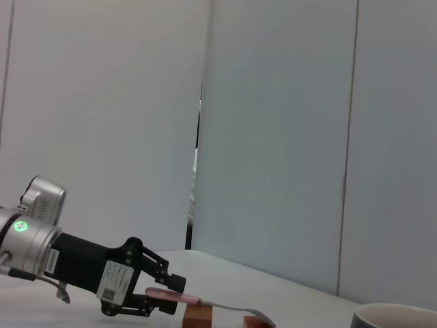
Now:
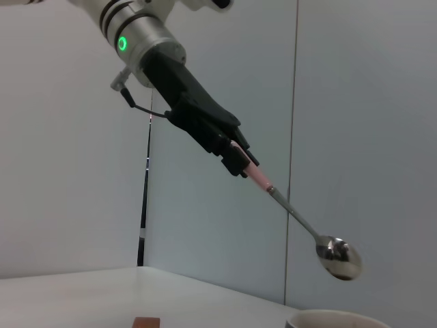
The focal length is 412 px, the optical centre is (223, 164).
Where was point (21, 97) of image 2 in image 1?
[78, 79]
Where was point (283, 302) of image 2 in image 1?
[335, 293]
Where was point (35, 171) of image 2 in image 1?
[90, 152]
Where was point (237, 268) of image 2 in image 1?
[288, 257]
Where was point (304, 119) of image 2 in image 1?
[365, 102]
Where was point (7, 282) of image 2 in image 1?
hidden
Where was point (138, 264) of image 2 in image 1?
[187, 248]
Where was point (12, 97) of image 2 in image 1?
[70, 79]
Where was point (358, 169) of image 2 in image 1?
[426, 156]
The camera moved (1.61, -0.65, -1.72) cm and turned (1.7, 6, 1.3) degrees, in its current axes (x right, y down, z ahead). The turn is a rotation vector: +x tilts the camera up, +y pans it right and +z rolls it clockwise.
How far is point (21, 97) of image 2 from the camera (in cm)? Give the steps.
Match in image 1: (78, 79)
Lens distortion: small
Without the rotation = (78, 79) rotated by (-1.7, -6, -1.3) degrees = (27, 92)
Parallax in x = 27 - 21 = 6 px, too small to triangulate
Depth by eye ~ 77.0 cm
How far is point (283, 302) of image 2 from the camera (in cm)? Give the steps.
Match in image 1: (335, 293)
Lens distortion: small
Without the rotation = (335, 293) rotated by (-1.7, -6, -1.3) degrees = (294, 301)
Parallax in x = 294 - 283 = 11 px
Pixels from centre = 294 - 223 = 71 px
Depth = (focal length * move right - pixels from centre * move ahead) / parallax = (412 * 1.61 - 71 * (-1.72)) / 11 = (663.32 - (-122.12)) / 11 = 785.44 / 11 = 71.4 cm
